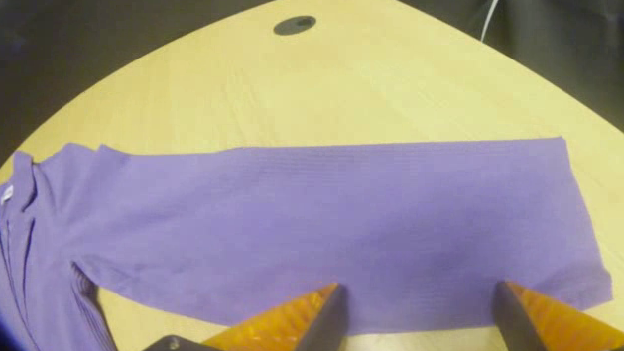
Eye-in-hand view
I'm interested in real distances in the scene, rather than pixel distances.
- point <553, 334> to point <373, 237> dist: 106 mm.
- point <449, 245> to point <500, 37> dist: 518 mm.
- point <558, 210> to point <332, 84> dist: 197 mm.
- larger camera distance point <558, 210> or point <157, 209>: Point <157, 209>.
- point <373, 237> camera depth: 165 mm.
